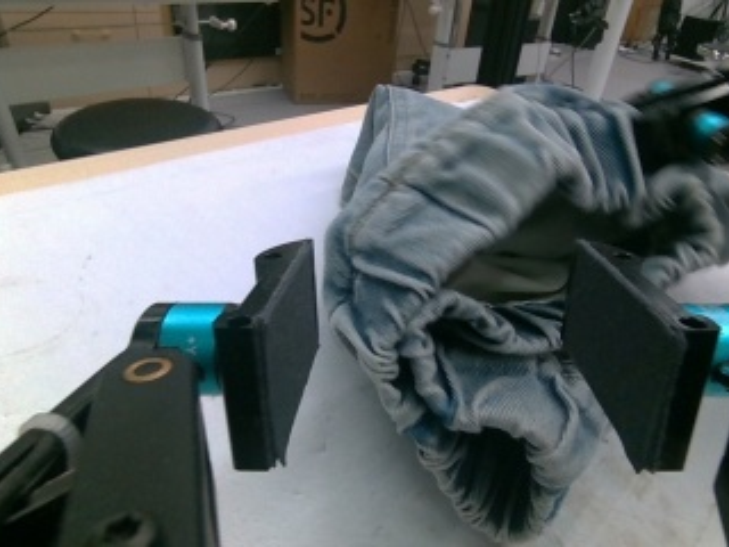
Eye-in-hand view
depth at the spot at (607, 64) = 73.7 inches
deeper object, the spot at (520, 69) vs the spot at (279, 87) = the spot at (279, 87)
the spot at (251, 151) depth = 15.1 inches
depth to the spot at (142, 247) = 10.7 inches
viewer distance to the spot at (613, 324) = 3.4 inches
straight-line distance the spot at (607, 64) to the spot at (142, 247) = 82.3 inches
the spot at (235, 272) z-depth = 10.2 inches
